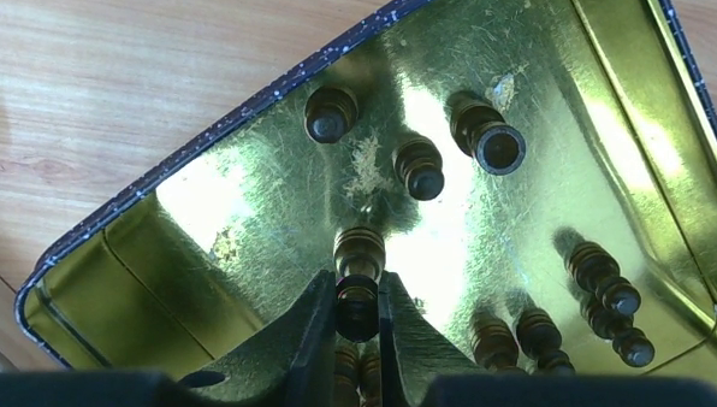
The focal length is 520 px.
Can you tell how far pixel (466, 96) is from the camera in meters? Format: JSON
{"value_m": 0.162}

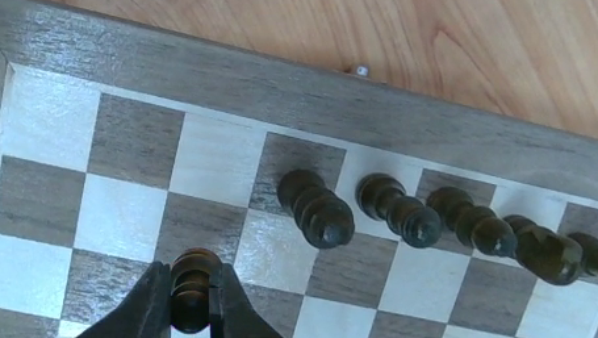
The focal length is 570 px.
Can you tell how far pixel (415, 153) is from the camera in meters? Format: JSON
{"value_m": 0.222}

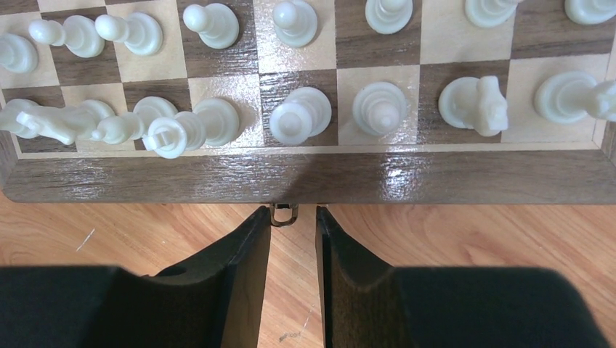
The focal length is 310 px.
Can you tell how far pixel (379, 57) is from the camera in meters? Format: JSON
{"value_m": 0.113}

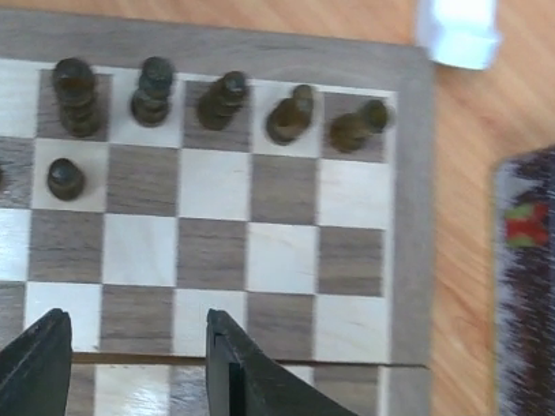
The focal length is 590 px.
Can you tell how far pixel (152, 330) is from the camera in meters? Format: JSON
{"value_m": 0.237}

